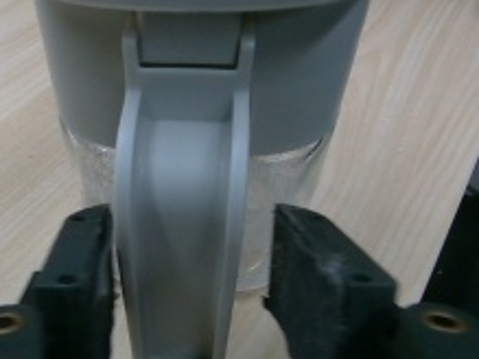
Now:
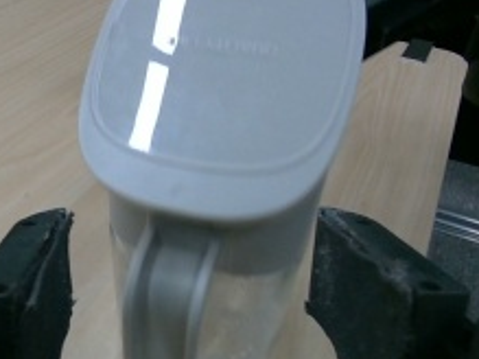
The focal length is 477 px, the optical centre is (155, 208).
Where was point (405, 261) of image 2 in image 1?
on the gripper
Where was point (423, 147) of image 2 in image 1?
out of view
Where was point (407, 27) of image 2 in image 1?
out of view
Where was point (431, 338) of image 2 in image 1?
on the gripper
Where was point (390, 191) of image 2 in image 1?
[474, 23]
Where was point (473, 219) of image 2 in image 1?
out of view
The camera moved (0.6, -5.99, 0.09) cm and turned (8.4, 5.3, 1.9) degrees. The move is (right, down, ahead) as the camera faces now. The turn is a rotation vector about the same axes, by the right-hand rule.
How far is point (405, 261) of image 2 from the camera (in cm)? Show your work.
Same point in image 1: it moves with the camera, so can't triangulate
Estimated depth ≈ 8.0 cm
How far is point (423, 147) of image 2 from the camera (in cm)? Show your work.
Same point in image 1: out of view, so can't triangulate
Estimated depth ≈ 33.5 cm
